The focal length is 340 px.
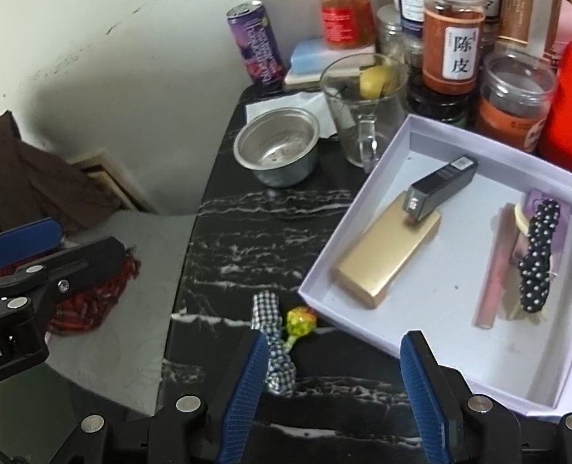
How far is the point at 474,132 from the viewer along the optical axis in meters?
0.340

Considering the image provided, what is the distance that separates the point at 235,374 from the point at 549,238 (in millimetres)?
264

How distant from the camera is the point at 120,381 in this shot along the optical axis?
63.7cm

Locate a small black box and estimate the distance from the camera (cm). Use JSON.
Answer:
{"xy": [444, 187], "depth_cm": 26.8}

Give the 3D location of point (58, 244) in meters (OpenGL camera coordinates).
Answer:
(-0.141, -0.006, -0.174)

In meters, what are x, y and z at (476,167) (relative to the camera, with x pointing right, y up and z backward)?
(0.195, 0.070, -0.308)

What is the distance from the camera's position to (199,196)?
87.3cm

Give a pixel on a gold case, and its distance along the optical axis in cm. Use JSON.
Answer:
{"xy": [388, 253], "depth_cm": 27.4}

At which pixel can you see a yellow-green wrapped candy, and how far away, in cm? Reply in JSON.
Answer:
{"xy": [299, 321], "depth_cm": 28.6}

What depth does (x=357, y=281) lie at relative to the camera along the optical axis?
0.269m

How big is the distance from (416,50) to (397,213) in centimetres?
19.8

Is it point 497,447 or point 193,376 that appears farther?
point 193,376

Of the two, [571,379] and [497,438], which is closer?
[497,438]

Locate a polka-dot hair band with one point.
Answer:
[537, 258]

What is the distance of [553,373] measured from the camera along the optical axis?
18.9 cm

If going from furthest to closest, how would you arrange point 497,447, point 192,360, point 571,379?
point 192,360, point 571,379, point 497,447

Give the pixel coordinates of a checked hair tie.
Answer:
(273, 341)

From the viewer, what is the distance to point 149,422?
2.77 inches

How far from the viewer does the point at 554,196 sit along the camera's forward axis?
0.269 meters

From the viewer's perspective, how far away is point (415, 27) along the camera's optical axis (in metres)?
0.300

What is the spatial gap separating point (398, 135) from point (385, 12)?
203 mm

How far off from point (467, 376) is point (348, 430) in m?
0.111

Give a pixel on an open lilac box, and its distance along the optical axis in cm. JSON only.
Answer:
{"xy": [441, 308], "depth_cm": 27.2}
